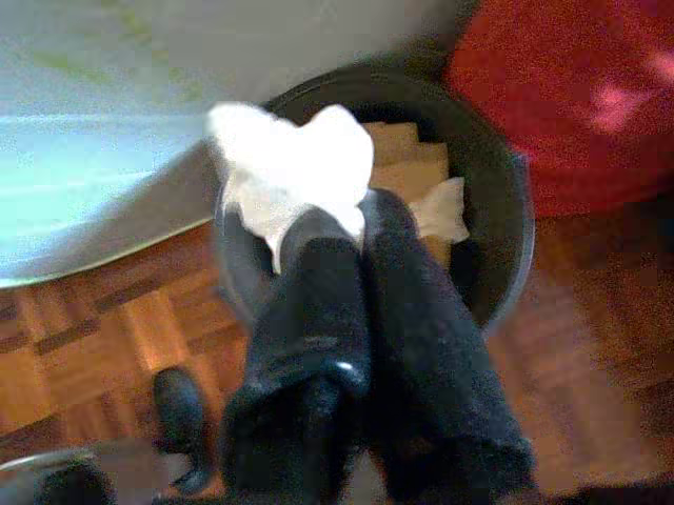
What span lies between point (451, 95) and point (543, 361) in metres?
0.471

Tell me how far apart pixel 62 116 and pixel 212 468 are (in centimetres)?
56.6

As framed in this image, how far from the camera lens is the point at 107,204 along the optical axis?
478 millimetres

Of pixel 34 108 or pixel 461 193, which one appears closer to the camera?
pixel 34 108

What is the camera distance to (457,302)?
0.063m

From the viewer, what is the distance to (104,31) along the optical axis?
0.805 ft

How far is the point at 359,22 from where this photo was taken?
34.5 centimetres

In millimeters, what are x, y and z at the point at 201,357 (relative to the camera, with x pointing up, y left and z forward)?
(-176, 211, 678)

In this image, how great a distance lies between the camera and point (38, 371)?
691 millimetres

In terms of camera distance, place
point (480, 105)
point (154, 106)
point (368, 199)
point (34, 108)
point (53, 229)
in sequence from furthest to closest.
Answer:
1. point (53, 229)
2. point (480, 105)
3. point (154, 106)
4. point (34, 108)
5. point (368, 199)

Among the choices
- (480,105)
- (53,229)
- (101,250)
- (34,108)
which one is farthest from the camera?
(101,250)

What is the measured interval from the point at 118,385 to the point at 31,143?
19.36 inches

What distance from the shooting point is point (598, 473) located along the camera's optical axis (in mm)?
649

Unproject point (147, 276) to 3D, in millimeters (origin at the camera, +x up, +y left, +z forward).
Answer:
(-46, 302, 690)

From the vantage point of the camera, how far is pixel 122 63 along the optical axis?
0.276 metres

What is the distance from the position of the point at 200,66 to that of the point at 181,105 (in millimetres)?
51

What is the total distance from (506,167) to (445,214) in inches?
3.72

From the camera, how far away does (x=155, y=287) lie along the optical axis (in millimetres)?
687

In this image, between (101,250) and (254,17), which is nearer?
(254,17)

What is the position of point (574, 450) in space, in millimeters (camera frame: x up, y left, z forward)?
(-318, -379, 652)

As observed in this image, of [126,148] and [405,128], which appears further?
[405,128]

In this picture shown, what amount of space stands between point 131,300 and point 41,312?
154mm

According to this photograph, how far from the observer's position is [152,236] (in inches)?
25.82
